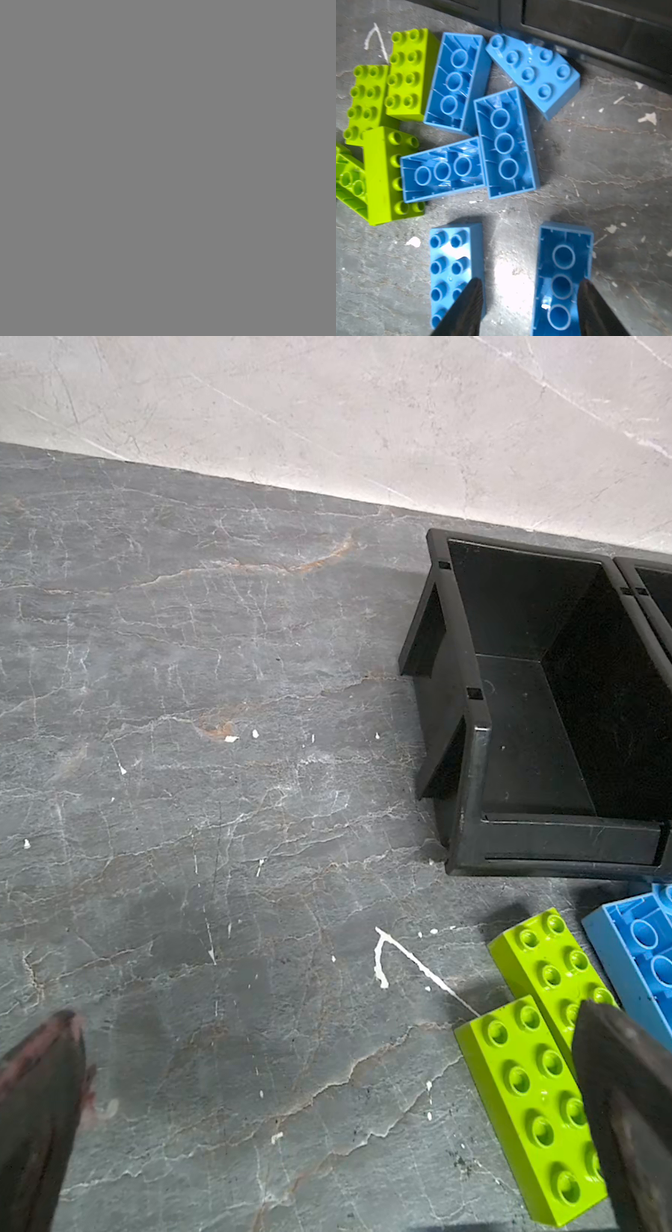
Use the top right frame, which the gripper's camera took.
Relative to the jaws, the side-to-side position of the bumps-up blue brick @ <453, 266> is 49 mm left.
Depth-wise, along the approach, the bumps-up blue brick @ <453, 266> lies in front of the fingers by 34 mm.
Along where the gripper points, the separation between its tips and the upside-down blue brick @ <562, 282> is 17 mm.
